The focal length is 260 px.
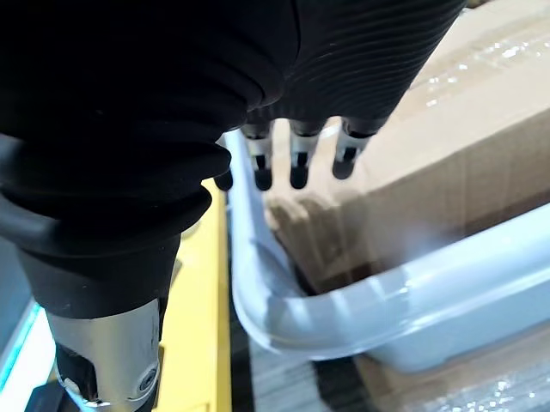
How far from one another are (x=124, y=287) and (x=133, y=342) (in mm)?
21

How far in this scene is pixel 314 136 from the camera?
4.77 inches

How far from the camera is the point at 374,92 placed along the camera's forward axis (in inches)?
3.30

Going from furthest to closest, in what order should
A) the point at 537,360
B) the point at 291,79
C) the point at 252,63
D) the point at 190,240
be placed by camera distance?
1. the point at 190,240
2. the point at 537,360
3. the point at 291,79
4. the point at 252,63

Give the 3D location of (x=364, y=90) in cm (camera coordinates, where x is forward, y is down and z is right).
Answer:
(8.3, -4.1, 3.1)

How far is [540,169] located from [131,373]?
24.8 cm

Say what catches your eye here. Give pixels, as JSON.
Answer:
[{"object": "brown box", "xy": [447, 129]}]

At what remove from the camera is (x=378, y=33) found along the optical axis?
0.201ft

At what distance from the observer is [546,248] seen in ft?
0.432

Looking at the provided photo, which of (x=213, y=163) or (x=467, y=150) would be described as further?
(x=467, y=150)

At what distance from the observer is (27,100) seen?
0.135ft

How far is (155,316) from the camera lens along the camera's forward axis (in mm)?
77

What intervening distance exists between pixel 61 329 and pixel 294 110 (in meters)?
0.095

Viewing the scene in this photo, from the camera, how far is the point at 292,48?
0.058 metres

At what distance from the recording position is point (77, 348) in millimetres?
67

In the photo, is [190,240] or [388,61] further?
[190,240]

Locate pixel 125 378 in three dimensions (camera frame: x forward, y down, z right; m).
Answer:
(0.078, 0.050, -0.044)

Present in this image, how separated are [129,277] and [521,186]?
23.3 cm
